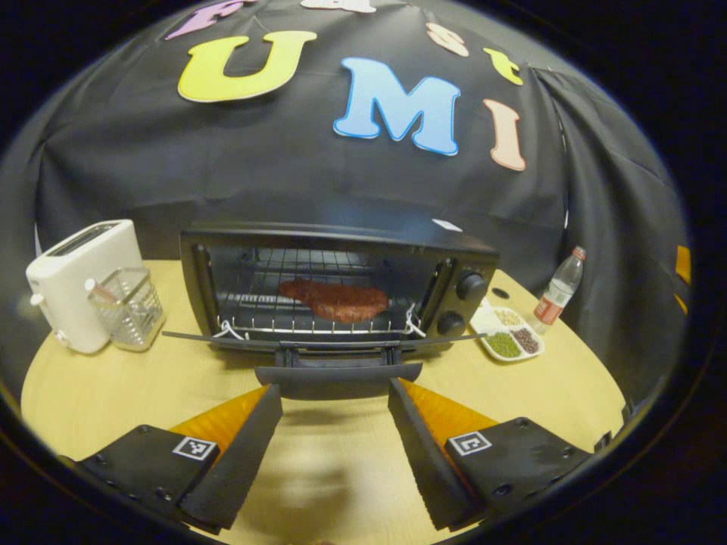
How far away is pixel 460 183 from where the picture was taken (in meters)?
0.62

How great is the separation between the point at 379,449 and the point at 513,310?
0.49 meters

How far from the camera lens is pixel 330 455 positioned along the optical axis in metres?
0.19

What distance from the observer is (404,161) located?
55.0cm

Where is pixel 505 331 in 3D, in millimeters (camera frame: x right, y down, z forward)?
(298, 132, 426)

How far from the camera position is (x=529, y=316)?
0.51m

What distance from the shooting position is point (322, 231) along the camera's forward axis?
21.2 cm

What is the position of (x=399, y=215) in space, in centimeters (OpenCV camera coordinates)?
(5.3, -9.1, 33.3)

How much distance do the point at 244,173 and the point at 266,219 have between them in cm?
33.9

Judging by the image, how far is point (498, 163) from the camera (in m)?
0.62

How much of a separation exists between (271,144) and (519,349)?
705mm

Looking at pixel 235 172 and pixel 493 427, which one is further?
pixel 235 172

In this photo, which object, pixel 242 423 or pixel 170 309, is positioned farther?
pixel 170 309

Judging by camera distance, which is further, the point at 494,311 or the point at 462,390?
the point at 494,311

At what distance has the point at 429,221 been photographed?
1.083ft

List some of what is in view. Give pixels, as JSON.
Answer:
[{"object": "meat", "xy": [335, 300]}, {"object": "door", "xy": [327, 342]}]

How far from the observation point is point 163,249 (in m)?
0.46

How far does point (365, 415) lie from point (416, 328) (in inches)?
5.69
